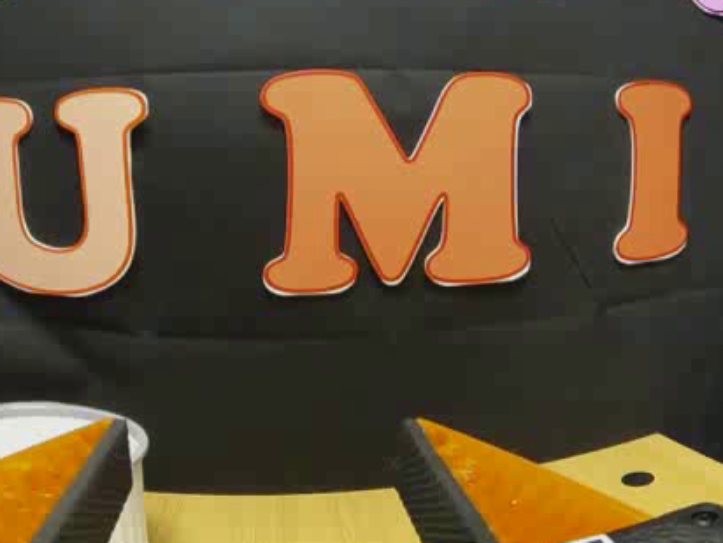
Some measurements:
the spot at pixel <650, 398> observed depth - 78.3 centimetres
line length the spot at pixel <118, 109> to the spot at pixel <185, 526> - 58.2 centimetres
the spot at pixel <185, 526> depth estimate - 60.6 centimetres
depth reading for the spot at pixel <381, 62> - 63.7 centimetres
